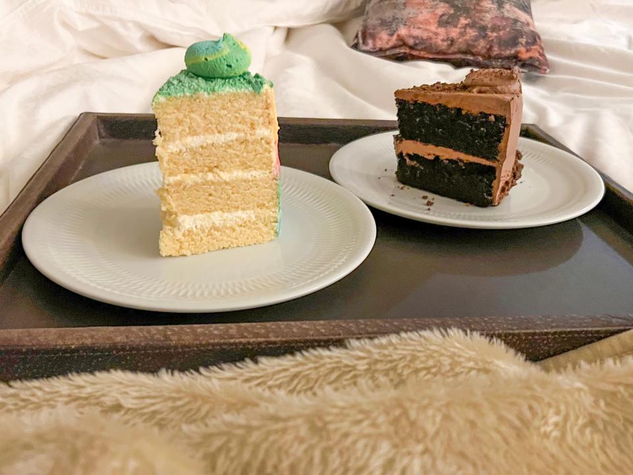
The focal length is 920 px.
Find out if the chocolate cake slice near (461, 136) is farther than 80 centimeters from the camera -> No.
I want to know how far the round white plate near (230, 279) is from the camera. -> It's about 51.5 centimeters away.
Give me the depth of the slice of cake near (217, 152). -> Looks like 53.9 centimeters.
